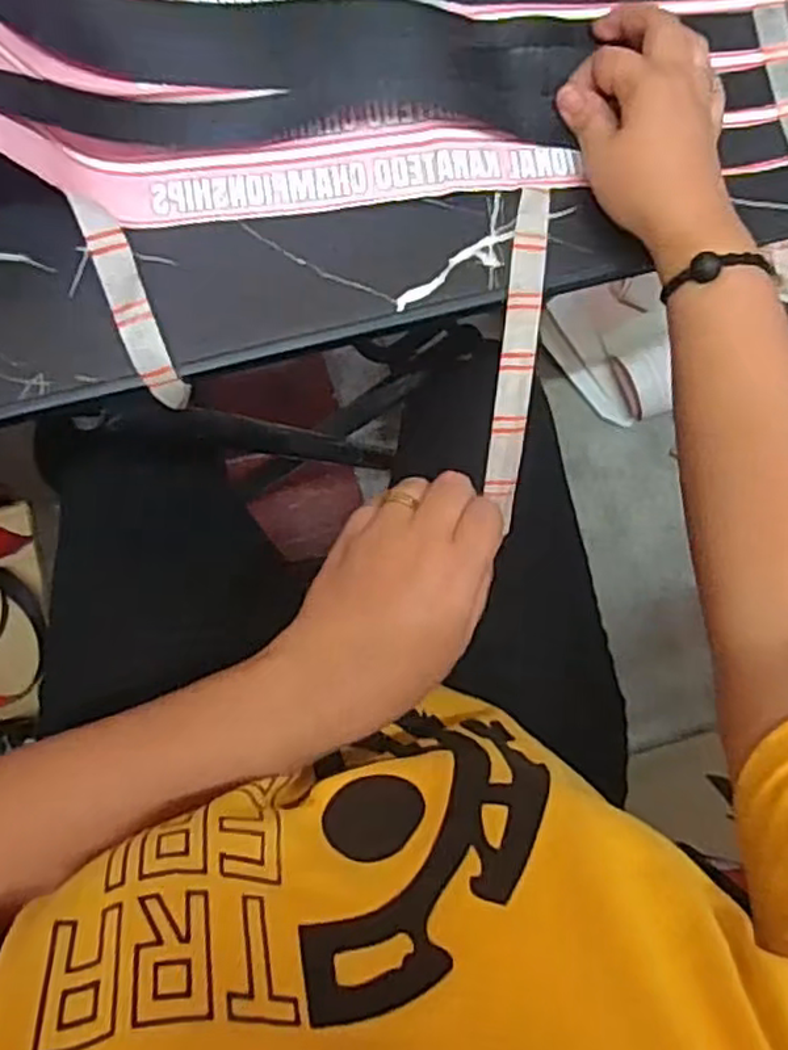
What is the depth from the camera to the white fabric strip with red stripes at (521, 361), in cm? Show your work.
Opposite edges: (545, 191), (505, 534)
Actual span parallel to the image plane: about 18.6 cm
Span in the image = sqrt((545 - 505)^2 + (534 - 191)^2) = 345 px
Focal length: about 810 px
Depth = focal length * actual span / span in the image = 810 * 18.6 / 345 = 43.7 cm
